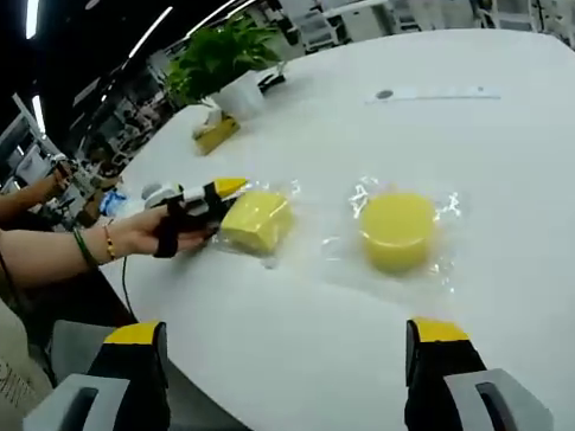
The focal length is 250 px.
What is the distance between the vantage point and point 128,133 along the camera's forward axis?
4.26 meters

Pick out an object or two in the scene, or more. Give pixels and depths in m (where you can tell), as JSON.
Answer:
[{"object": "white table", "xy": [521, 136]}, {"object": "square yellow block", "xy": [257, 220], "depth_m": 0.322}, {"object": "round yellow block", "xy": [398, 229], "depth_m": 0.219}]

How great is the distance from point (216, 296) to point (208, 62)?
1.851 feet

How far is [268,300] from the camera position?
284 millimetres

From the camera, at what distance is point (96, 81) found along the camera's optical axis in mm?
3471

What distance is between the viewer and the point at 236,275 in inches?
13.16

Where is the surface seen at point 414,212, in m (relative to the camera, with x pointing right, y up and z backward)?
(0.123, 0.003, -0.220)

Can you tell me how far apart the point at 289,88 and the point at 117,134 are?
5070 millimetres

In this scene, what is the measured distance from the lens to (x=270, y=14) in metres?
3.82

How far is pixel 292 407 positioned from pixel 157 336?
0.18m

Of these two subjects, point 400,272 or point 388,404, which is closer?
point 388,404

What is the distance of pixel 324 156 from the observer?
41.4cm

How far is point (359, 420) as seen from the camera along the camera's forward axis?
0.15 m

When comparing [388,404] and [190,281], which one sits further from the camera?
[190,281]

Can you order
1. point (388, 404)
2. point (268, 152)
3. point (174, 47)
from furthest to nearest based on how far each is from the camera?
point (174, 47) > point (268, 152) > point (388, 404)

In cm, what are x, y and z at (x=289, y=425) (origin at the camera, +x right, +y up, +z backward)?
(0.3, -19.8, -17.4)

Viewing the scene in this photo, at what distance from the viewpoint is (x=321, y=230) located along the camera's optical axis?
0.31m

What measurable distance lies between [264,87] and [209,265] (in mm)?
726
